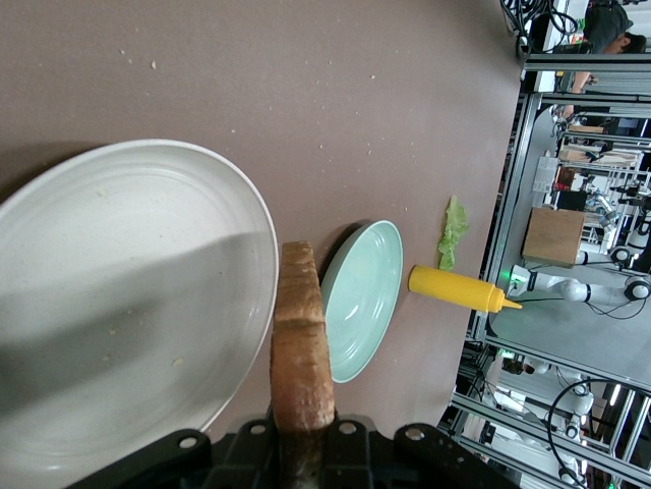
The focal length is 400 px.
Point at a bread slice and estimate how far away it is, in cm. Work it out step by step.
Pixel: (301, 379)
Edge pixels: (270, 366), (328, 363)
Apparent size = √((328 - 270)² + (366 - 363)²) = 58 px
True size ≈ 1.8 cm
Depth = focal length · true size / apparent size = 400 · 1.8 / 58 = 12.4 cm
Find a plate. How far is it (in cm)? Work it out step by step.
Pixel: (360, 285)
Edge pixels: (337, 381), (376, 223)
Apparent size = √((376 - 337)² + (381 - 223)²) = 163 px
True size ≈ 19.9 cm
Depth = focal length · true size / apparent size = 400 · 19.9 / 163 = 48.8 cm
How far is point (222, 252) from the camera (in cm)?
28.0
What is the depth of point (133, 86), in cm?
21.3
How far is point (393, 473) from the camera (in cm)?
10.3
